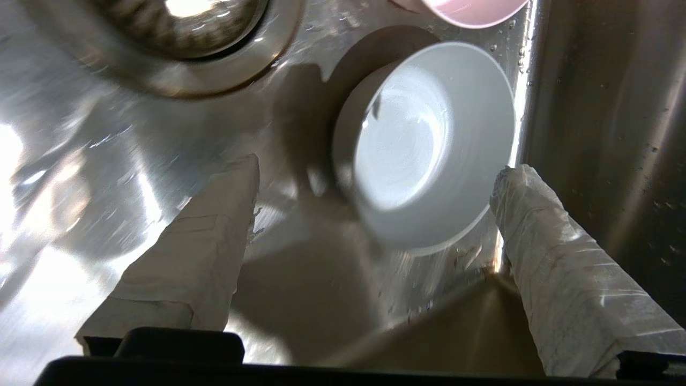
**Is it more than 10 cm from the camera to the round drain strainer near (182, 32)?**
Yep

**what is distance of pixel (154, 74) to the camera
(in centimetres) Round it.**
17

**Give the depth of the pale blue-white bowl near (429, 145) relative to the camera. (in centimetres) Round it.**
24

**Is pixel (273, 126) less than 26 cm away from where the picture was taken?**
Yep

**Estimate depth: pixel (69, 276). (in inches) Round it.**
7

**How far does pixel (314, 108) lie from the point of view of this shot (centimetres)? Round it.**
21

